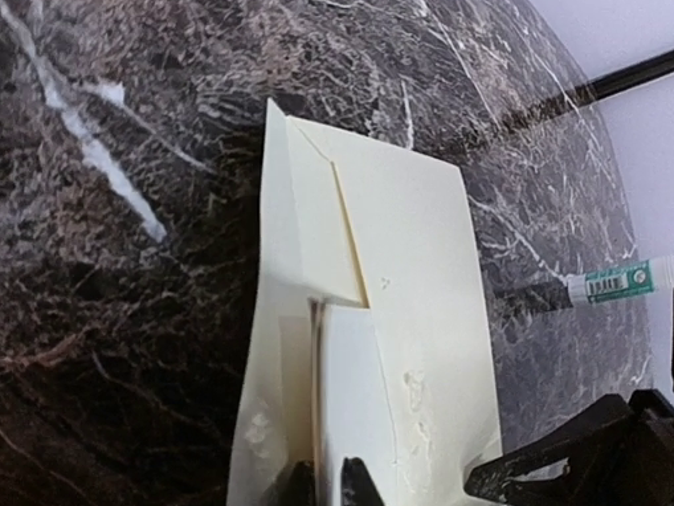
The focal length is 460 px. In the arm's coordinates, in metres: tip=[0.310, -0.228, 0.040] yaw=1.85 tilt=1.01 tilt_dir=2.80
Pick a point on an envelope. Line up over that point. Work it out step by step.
Envelope: at (367, 224)
Going straight down, the gripper lands at: (330, 477)
Error right in the picture ~ 0.041 m
Error up in the picture ~ 0.078 m
Picture right, in the arm's axes = (cos(yaw), sin(yaw)) = (cos(1.85), sin(1.85)) = (-0.276, 0.961)
Picture up, in the arm's axes = (-sin(yaw), cos(yaw)) = (-0.961, -0.276)
Move = error right * picture right + error up * picture up = 0.041 * (-0.276, 0.961) + 0.078 * (-0.961, -0.276) = (-0.086, 0.018) m
Goal = tip + move = (0.310, -0.228) + (-0.086, 0.018) = (0.224, -0.210) m
Distance to move = sqrt((-0.086)**2 + 0.018**2) = 0.088 m
Lined up to begin with (within 0.02 m)? 0.088 >= 0.02, so no
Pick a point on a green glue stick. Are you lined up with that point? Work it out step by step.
Green glue stick: at (653, 274)
Going straight down, the gripper lands at: (330, 477)
Error right in the picture ~ 0.265 m
Error up in the picture ~ 0.077 m
Picture right, in the arm's axes = (cos(yaw), sin(yaw)) = (cos(1.85), sin(1.85)) = (-0.276, 0.961)
Picture up, in the arm's axes = (-sin(yaw), cos(yaw)) = (-0.961, -0.276)
Move = error right * picture right + error up * picture up = 0.265 * (-0.276, 0.961) + 0.077 * (-0.961, -0.276) = (-0.147, 0.233) m
Goal = tip + move = (0.310, -0.228) + (-0.147, 0.233) = (0.163, 0.005) m
Distance to move = sqrt((-0.147)**2 + 0.233**2) = 0.275 m
Lined up (within 0.02 m)? 0.275 >= 0.02, so no
